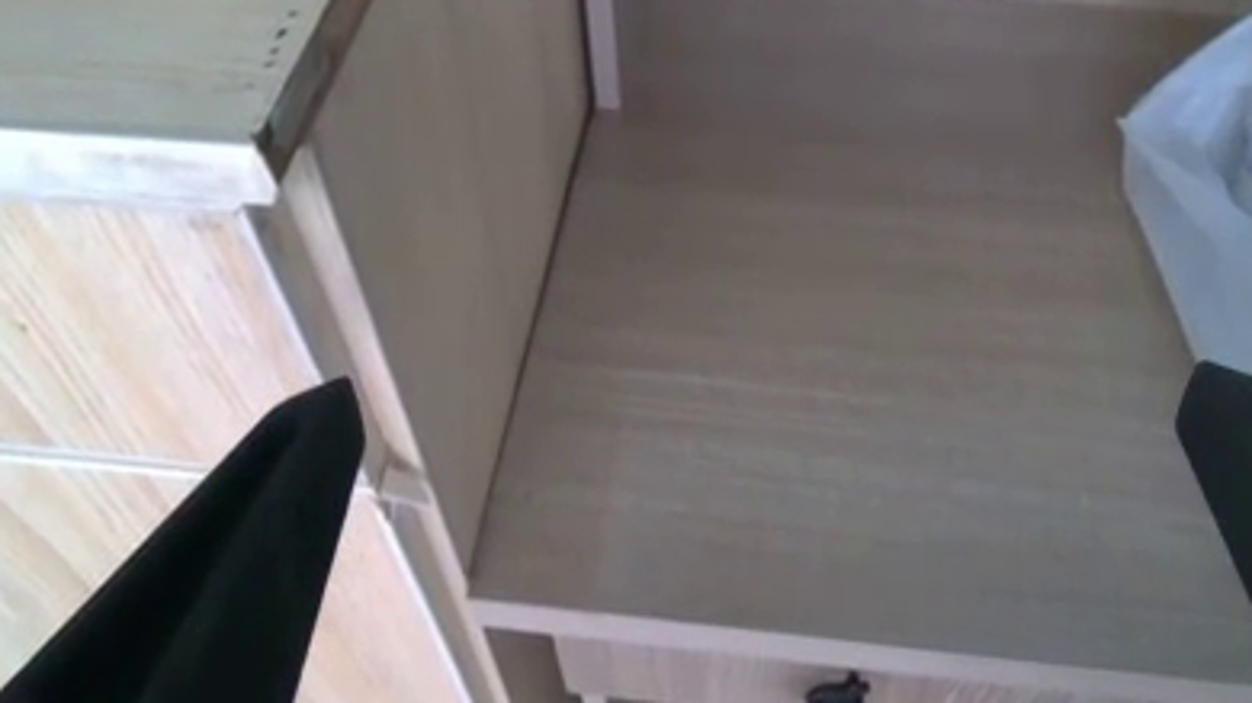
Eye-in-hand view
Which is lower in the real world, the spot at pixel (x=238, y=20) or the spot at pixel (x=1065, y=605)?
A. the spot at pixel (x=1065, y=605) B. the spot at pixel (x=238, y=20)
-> A.
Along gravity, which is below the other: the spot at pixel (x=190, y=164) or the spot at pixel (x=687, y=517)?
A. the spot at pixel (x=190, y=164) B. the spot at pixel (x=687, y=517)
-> B.
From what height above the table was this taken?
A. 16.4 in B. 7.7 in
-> A.
